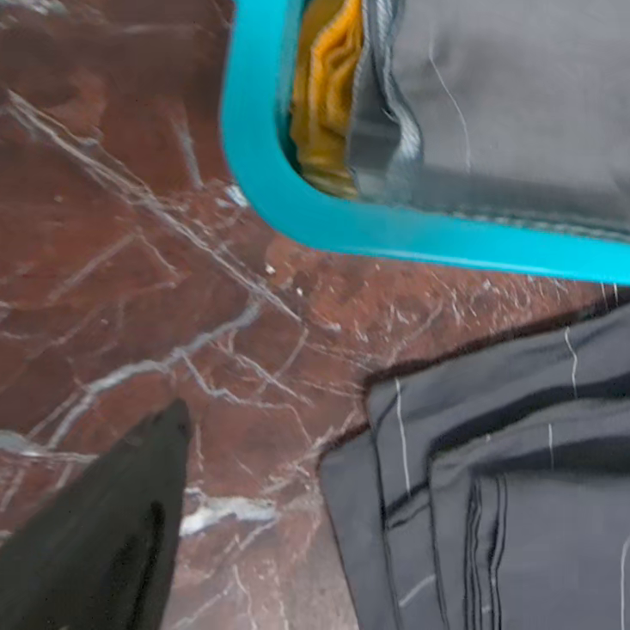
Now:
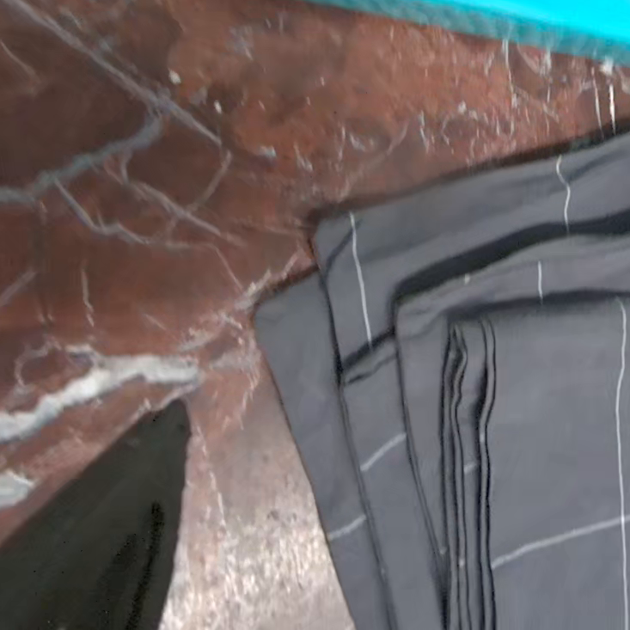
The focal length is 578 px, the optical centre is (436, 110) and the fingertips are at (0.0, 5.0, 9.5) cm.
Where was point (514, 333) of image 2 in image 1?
[524, 490]
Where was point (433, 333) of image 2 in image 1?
[459, 485]
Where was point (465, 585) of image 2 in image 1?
out of view
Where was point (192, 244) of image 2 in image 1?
[276, 404]
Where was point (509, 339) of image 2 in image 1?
[519, 495]
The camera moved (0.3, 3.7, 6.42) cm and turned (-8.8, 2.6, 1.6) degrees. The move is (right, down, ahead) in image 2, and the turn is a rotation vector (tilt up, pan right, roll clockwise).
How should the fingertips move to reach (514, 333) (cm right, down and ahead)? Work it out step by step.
Match in image 1: (524, 490)
Lens distortion: small, but non-square pixels can throw off triangulation
Depth by eye ≈ 22.2 cm
Right of the camera ≈ 3.0 cm
Down from the camera ≈ 8.0 cm
From the fingertips = (right, down, depth) - fingertips = (3.0, 8.0, 22.2) - (0.0, 5.0, 9.5) = (3.0, 3.0, 12.7) cm
Between the fingers? no
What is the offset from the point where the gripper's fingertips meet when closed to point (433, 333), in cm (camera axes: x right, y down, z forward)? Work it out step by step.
Match in image 1: (459, 485)
Lens distortion: small, but non-square pixels can throw off triangulation
Depth by eye ≈ 20.6 cm
Right of the camera ≈ -0.1 cm
Down from the camera ≈ 7.4 cm
From the fingertips = (right, down, depth) - fingertips = (-0.1, 7.4, 20.6) - (0.0, 5.0, 9.5) = (-0.1, 2.4, 11.1) cm
Between the fingers? no
